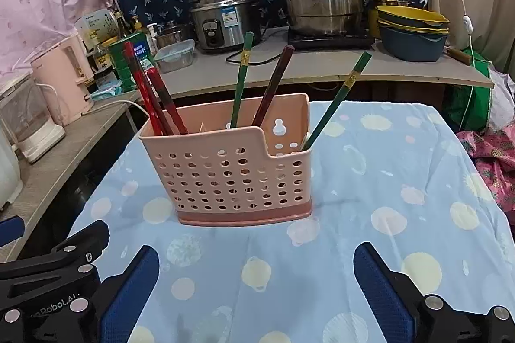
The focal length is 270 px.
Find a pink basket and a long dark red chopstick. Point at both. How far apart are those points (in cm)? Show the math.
Pink basket: at (245, 175), depth ~ 29.3 cm
Long dark red chopstick: at (285, 56), depth ~ 20.9 cm
Gap in the image plane ~ 10.6 cm
Depth gap = 29.3 - 20.9 = 8.4 cm
Total distance = sqrt(gap in the image plane**2 + depth gap**2) = sqrt(10.6**2 + 8.4**2) = 13.5 cm
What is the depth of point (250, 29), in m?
0.87
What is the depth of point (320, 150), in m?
0.43
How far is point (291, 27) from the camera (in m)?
0.80
